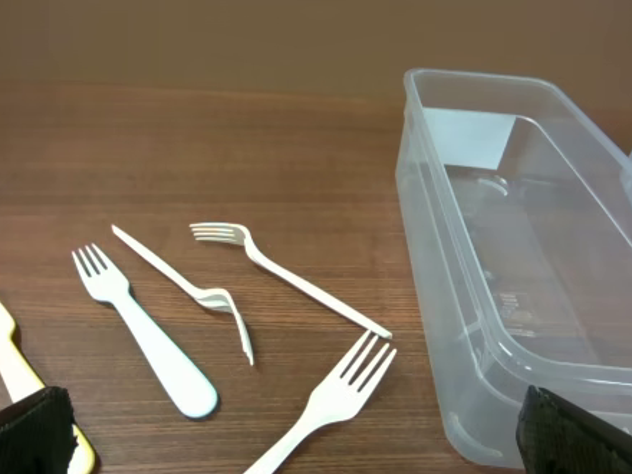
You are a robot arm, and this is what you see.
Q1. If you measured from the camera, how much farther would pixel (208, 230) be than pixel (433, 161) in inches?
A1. 3.0 inches.

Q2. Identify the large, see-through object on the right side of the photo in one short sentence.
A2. It is a clear plastic bin.

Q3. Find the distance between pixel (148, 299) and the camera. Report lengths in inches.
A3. 12.3 inches.

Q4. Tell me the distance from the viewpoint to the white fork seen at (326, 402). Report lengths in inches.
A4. 10.3 inches.

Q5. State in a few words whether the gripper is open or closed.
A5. It is open

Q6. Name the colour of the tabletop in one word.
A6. Brown

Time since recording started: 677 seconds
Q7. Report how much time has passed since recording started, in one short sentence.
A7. 677 seconds have passed since recording started.

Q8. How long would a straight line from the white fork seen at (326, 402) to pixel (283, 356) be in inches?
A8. 1.6 inches.

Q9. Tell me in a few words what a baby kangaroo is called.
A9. A joey

